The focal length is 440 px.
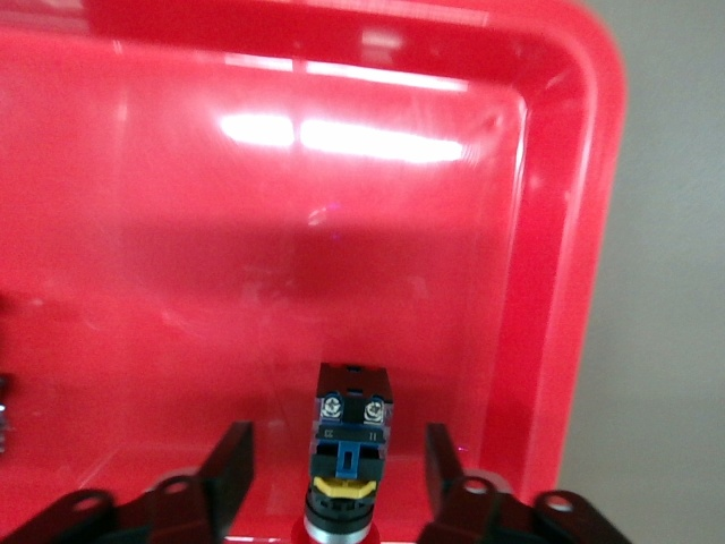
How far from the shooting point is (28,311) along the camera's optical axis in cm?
18.1

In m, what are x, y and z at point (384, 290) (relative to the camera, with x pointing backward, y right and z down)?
(-0.189, 0.008, 0.006)

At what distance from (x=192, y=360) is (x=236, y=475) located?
0.074 meters

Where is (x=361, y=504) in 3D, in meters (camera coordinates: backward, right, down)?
(-0.169, -0.002, 0.088)

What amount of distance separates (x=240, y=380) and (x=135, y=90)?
0.409 ft

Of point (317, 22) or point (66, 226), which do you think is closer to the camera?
point (317, 22)

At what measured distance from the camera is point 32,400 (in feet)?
0.617

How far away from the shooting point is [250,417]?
196 mm

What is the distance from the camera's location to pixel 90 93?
167 millimetres

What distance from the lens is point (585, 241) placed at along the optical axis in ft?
0.539

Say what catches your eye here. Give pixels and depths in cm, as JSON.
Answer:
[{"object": "dark-bodied button", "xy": [352, 438], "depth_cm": 16.1}]

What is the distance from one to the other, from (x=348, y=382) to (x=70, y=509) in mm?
95

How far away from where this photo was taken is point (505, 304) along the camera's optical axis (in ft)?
0.634

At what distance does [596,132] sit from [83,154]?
19.5 cm

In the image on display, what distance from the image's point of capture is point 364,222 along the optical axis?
183 millimetres

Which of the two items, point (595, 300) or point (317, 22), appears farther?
point (595, 300)

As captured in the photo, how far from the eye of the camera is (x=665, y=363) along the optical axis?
0.671 feet
